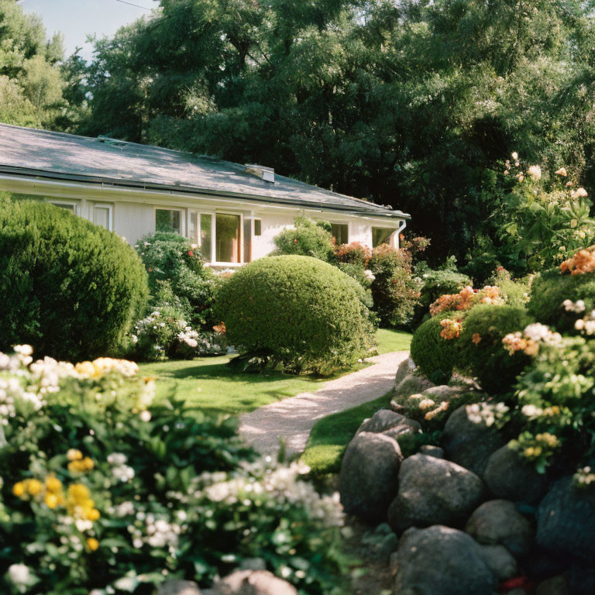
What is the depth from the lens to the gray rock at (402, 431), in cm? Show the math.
Opposite edges: (382, 433), (421, 429)
Real size parallel to the image plane ≈ 35.2 cm
Size in the image = √((421 − 382)² + (433 − 429)²) = 39 px
Focal length ≈ 640 px
Distance = focal length × real size / size in the image = 640 × 35.2 / 39 = 577.6 cm
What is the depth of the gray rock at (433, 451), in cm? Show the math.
Opposite edges: (420, 447), (444, 454)
Real size parallel to the image plane ≈ 19.5 cm
Size in the image = √((444 − 420)² + (454 − 447)²) = 25 px
Distance = focal length × real size / size in the image = 640 × 19.5 / 25 = 499.2 cm
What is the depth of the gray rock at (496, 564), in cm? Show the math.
Opposite edges: (483, 545), (506, 579)
Real size parallel to the image plane ≈ 26.4 cm
Size in the image = √((506 − 483)² + (579 − 545)²) = 41 px
Distance = focal length × real size / size in the image = 640 × 26.4 / 41 = 412.1 cm
